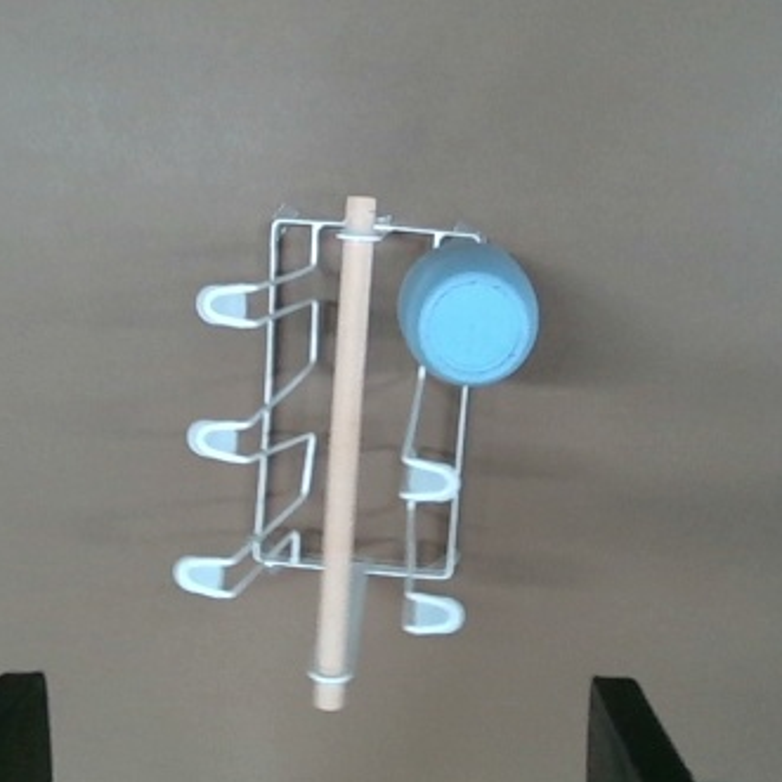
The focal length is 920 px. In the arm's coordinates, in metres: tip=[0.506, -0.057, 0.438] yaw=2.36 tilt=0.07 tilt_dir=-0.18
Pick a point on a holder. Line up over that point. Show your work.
Holder: pixel (346, 445)
Where the gripper would land: (402, 393)
Offset right in the image ~ -0.020 m
Offset up in the image ~ 0.000 m
Image right, in the arm's axes = (cos(yaw), sin(yaw)) = (cos(2.36), sin(2.36)) = (-0.710, 0.704)
Image up, in the arm's axes = (-sin(yaw), cos(yaw)) = (-0.704, -0.710)
Move = offset right * image right + offset up * image up = -0.020 * (-0.710, 0.704) + 0.000 * (-0.704, -0.710) = (0.014, -0.014) m
Goal = tip + move = (0.506, -0.057) + (0.014, -0.014) = (0.520, -0.071) m
Distance to move = sqrt(0.014**2 + (-0.014)**2) = 0.01980 m
Already lined up (within 0.02 m)? 0.01980 < 0.02, so yes
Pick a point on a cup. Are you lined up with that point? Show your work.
Cup: pixel (471, 310)
Where the gripper would land: (402, 393)
Offset right in the image ~ 0.038 m
Offset up in the image ~ 0.061 m
Image right, in the arm's axes = (cos(yaw), sin(yaw)) = (cos(2.36), sin(2.36)) = (-0.710, 0.704)
Image up, in the arm's axes = (-sin(yaw), cos(yaw)) = (-0.704, -0.710)
Move = offset right * image right + offset up * image up = 0.038 * (-0.710, 0.704) + 0.061 * (-0.704, -0.710) = (-0.070, -0.017) m
Goal = tip + move = (0.506, -0.057) + (-0.070, -0.017) = (0.436, -0.074) m
Distance to move = sqrt((-0.070)**2 + (-0.017)**2) = 0.072 m
Lined up (within 0.02 m)? 0.072 >= 0.02, so no
